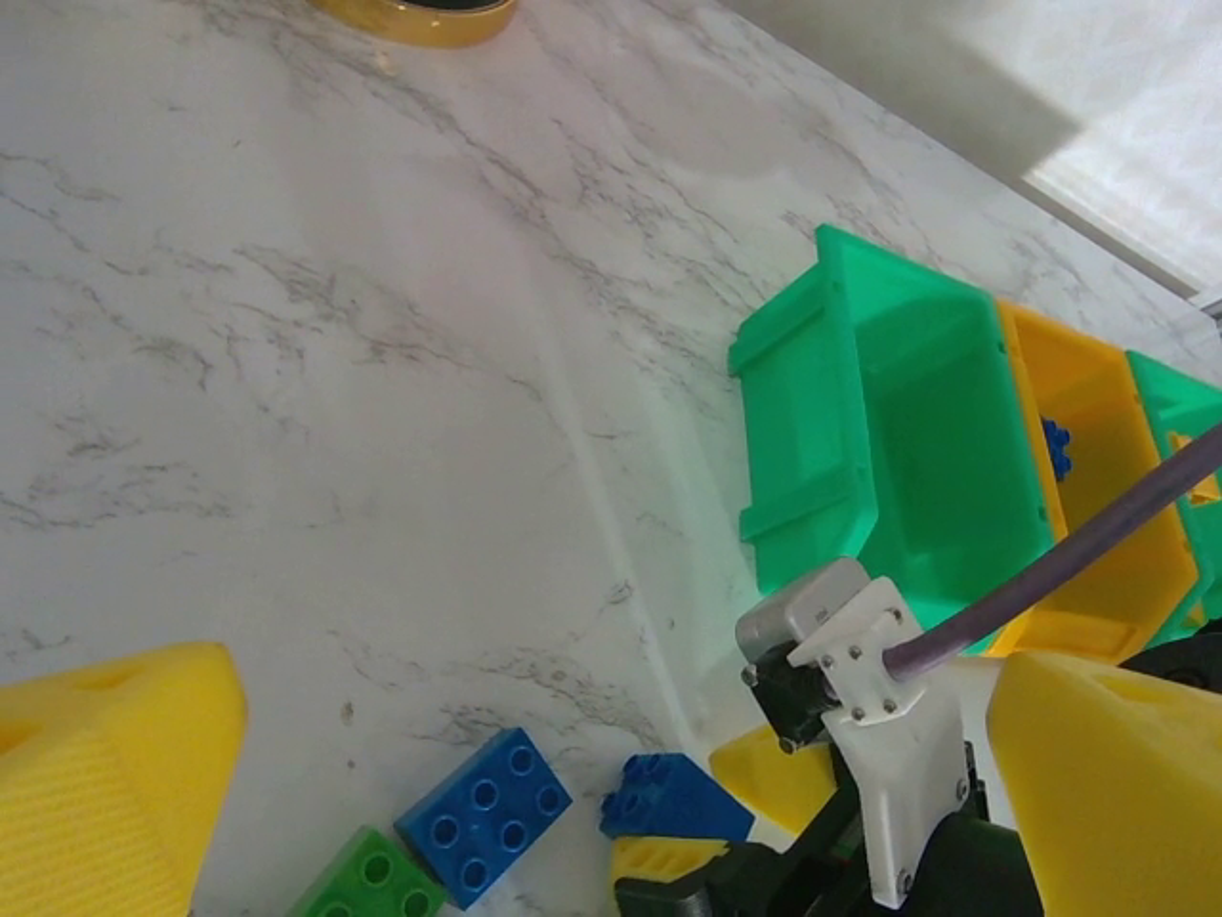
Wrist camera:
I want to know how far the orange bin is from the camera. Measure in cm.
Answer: roughly 45.3 cm
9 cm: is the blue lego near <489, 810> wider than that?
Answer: no
